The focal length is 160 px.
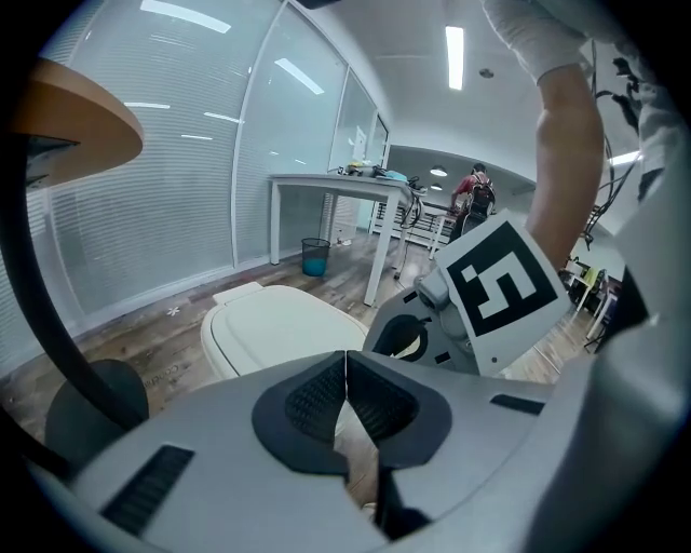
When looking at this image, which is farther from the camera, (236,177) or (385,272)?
(385,272)

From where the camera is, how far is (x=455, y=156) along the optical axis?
2.600 meters

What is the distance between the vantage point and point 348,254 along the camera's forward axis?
197.8 centimetres

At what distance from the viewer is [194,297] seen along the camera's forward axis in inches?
30.94

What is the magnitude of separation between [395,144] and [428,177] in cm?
304.0

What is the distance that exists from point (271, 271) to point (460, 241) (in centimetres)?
135.0

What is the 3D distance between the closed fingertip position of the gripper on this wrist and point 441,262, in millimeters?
90

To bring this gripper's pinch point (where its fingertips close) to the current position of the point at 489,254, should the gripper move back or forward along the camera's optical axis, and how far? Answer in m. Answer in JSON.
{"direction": "back", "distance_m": 0.025}

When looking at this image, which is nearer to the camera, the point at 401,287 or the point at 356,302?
the point at 356,302

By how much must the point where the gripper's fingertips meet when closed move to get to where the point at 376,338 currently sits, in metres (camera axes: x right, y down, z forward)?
(0.027, 0.019, 0.066)

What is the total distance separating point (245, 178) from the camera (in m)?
0.945

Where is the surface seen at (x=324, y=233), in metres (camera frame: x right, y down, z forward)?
(-0.274, -0.539, 2.090)

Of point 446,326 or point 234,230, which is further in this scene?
point 234,230

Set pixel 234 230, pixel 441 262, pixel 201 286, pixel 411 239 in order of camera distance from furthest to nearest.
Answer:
pixel 411 239 → pixel 234 230 → pixel 201 286 → pixel 441 262

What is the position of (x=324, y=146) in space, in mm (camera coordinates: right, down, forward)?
(-221, -1362, 1458)

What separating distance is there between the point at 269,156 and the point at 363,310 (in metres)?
1.329

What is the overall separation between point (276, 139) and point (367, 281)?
4.535 feet

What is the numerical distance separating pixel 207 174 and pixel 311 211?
1089mm

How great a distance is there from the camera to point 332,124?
4.574ft

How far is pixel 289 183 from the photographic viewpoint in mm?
1048

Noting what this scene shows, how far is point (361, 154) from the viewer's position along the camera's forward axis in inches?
85.12

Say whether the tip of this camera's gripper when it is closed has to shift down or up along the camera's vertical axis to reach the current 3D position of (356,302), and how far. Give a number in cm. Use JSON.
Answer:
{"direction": "down", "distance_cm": 13.3}

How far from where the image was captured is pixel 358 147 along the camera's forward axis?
2.029 meters

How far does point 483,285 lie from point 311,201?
1808 millimetres

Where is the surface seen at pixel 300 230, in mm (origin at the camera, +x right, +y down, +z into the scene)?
(-475, -473, 1672)

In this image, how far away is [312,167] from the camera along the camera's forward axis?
4.765 feet

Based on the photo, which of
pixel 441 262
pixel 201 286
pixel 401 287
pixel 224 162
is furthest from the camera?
pixel 401 287
